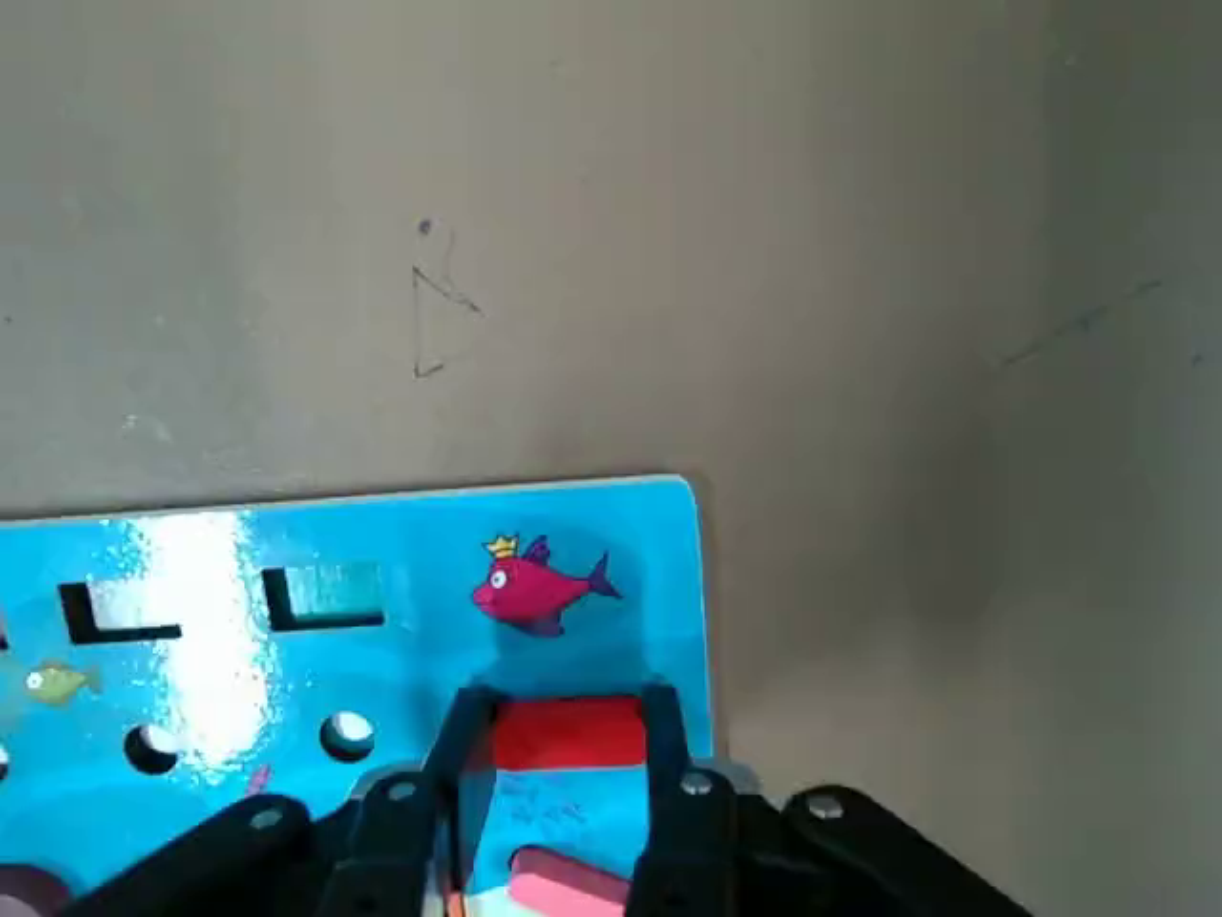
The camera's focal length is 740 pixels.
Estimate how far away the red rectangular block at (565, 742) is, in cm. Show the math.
Actual size ≈ 1.4 cm
Endpoints: (564, 699), (567, 769)
Size in pixels = √((567 − 564)² + (769 − 699)²) = 70 px
Depth = focal length × actual size / size in pixels = 740 × 1.4 / 70 = 14.8 cm
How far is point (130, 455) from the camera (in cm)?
15.7
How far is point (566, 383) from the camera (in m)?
0.153
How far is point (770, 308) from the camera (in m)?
0.149
